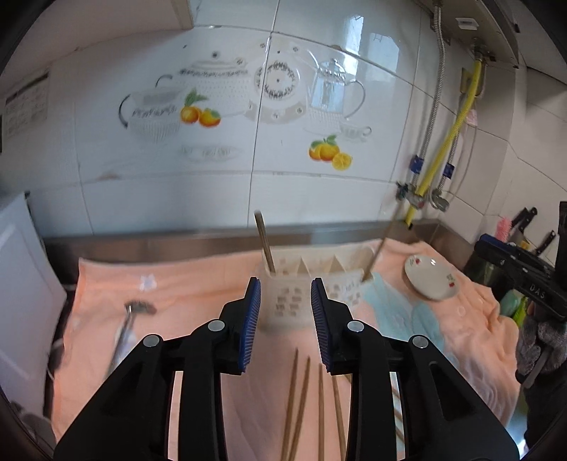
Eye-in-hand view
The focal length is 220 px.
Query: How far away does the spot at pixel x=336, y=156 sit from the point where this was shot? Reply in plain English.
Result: The range from the camera to the spot at pixel x=336, y=156 is 402 mm.
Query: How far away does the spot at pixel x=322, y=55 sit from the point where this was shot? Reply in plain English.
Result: The range from the camera to the spot at pixel x=322, y=55 is 281 mm.
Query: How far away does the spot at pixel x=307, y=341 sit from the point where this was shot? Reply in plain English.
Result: The range from the camera to the spot at pixel x=307, y=341 is 346 mm.
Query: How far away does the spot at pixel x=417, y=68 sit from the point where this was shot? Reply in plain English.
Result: The range from the camera to the spot at pixel x=417, y=68 is 329 mm.
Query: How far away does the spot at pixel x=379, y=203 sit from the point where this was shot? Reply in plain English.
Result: The range from the camera to the spot at pixel x=379, y=203 is 508 mm.
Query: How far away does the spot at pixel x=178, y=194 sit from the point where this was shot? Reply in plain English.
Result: The range from the camera to the spot at pixel x=178, y=194 is 343 mm.
